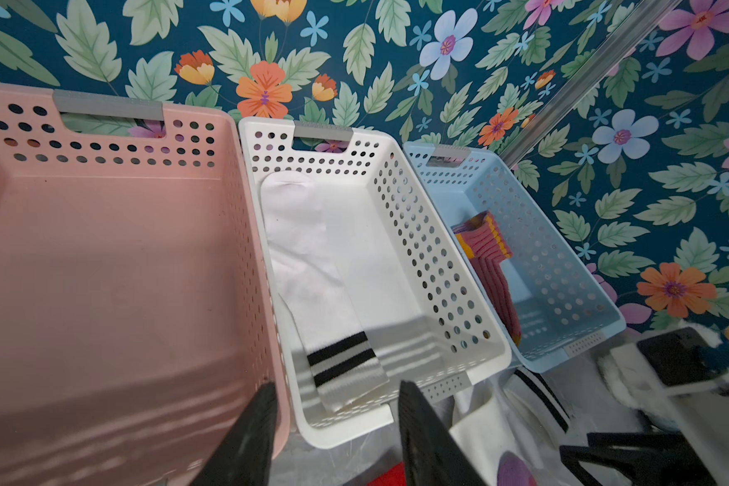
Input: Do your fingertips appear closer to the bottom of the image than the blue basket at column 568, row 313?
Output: Yes.
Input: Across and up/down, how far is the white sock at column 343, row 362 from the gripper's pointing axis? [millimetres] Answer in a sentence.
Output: The in-plane displacement from the gripper axis to the white sock at column 343, row 362 amounts to 1 millimetre right and 140 millimetres down.
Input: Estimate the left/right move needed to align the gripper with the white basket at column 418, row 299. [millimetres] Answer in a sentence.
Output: Lining my fingers up with the white basket at column 418, row 299 takes a sideways move of 96 millimetres right.
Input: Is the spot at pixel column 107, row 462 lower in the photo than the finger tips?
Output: Yes.
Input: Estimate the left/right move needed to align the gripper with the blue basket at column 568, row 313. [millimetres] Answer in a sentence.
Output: Lining my fingers up with the blue basket at column 568, row 313 takes a sideways move of 325 millimetres right.
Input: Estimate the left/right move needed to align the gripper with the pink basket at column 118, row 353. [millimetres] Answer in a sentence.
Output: Lining my fingers up with the pink basket at column 118, row 353 takes a sideways move of 176 millimetres left.
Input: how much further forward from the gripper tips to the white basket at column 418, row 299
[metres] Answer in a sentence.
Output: The axial distance from the jaws to the white basket at column 418, row 299 is 0.220 metres.
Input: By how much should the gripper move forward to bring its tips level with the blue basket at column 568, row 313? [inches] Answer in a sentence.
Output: The fingertips would draw even with the blue basket at column 568, row 313 after a forward move of 9.8 inches.
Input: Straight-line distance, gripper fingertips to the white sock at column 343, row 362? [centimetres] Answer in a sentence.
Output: The white sock at column 343, row 362 is located 19.3 centimetres from the end effector's fingertips.
